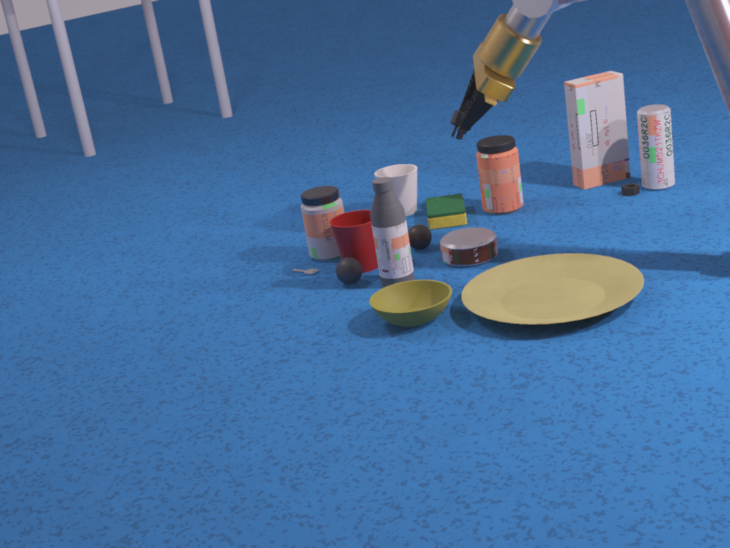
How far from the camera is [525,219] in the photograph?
1.859 m

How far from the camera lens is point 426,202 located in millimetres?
1935

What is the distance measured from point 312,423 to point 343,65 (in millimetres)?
2252

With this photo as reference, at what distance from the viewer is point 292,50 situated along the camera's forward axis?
3.814 m

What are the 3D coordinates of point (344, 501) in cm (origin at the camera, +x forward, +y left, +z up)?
(114.5, 2.1, -22.7)

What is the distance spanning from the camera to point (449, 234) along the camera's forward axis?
1739 millimetres

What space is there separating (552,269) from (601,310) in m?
0.180

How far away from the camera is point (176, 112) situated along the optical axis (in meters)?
3.136

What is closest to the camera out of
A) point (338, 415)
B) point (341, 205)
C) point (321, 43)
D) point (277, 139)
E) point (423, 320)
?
point (338, 415)

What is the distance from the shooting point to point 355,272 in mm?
1685

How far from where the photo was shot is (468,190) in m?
2.052

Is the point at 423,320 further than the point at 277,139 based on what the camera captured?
No

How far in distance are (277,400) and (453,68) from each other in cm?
191.1

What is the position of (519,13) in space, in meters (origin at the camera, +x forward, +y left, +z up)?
(1.646, -0.222, 0.374)

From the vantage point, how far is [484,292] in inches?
61.59

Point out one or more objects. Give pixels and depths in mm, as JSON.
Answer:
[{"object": "bowl", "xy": [411, 301], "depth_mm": 1580}, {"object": "can", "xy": [655, 147], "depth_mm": 1861}]

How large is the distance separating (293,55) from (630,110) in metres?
1.580

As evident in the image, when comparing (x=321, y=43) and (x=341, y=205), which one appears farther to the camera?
(x=321, y=43)
